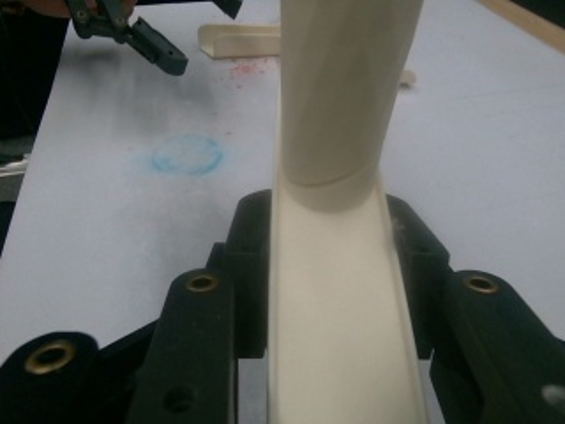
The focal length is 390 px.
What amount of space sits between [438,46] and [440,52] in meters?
0.013

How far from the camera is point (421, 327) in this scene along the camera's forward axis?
3.16 inches

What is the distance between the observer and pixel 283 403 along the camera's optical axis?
0.217 feet

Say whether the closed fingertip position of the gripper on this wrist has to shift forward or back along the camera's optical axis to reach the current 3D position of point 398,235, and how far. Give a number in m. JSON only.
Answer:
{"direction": "back", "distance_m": 0.024}

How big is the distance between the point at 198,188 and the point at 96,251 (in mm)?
70

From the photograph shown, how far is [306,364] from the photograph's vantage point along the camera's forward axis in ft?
0.231

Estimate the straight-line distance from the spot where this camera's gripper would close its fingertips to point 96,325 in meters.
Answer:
0.127

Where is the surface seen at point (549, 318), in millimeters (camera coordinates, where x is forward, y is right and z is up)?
(183, 130, -52)

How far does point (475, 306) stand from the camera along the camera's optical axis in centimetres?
6.5

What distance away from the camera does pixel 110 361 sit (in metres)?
0.064

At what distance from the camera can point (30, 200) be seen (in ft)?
0.773

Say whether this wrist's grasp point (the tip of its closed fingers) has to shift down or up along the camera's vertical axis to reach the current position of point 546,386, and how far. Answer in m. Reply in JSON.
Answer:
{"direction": "down", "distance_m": 0.016}

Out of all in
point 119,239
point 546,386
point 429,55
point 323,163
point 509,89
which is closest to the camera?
point 546,386

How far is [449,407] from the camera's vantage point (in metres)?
0.069

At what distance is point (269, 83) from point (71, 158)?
0.169 metres

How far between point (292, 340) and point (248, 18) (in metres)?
0.433

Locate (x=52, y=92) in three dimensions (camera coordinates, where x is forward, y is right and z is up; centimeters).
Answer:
(32.3, -19.3, 10.0)

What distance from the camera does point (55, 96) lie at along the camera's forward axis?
318 mm

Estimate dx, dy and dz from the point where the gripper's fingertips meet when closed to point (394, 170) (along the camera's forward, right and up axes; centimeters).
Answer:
(14.6, 6.5, 3.5)

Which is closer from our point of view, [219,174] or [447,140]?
[219,174]

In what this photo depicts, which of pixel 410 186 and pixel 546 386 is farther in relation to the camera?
pixel 410 186

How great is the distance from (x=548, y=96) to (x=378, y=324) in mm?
357

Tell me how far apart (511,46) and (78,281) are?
0.453 metres

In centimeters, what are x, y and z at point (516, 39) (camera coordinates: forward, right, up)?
(41.1, 25.5, 18.8)

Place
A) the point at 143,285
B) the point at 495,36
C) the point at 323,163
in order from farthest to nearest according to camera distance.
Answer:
the point at 495,36 > the point at 143,285 > the point at 323,163

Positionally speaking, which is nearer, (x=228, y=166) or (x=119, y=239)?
(x=119, y=239)

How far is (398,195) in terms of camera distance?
24.2 cm
